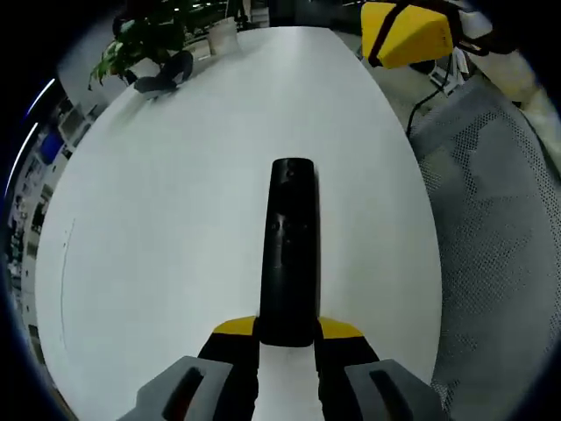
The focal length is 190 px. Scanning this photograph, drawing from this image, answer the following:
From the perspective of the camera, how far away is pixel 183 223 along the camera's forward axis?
0.509 feet

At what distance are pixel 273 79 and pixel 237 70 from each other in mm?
121

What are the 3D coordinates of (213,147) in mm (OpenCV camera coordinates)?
(-89, -90, 189)

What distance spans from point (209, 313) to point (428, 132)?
30.3cm

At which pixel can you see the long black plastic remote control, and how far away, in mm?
[289,254], 121 mm

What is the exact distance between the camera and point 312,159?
0.577 feet

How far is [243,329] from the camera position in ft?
0.274

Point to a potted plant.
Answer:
[140, 48]

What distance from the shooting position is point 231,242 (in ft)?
0.483

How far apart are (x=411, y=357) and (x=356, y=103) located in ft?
1.033

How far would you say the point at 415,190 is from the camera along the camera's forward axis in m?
0.158

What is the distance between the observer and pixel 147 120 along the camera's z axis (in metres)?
0.241

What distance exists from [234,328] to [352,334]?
6.1 centimetres

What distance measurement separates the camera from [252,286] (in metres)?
0.134

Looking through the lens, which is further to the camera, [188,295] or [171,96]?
[171,96]

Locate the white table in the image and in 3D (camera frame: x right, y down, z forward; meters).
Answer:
[158,219], at (-0.137, -0.005, 0.158)

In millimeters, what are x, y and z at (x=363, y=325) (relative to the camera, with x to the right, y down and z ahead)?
(56, 77, 118)

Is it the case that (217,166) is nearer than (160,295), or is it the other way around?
(160,295)

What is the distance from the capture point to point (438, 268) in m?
0.128

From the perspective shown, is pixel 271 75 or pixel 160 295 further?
pixel 271 75
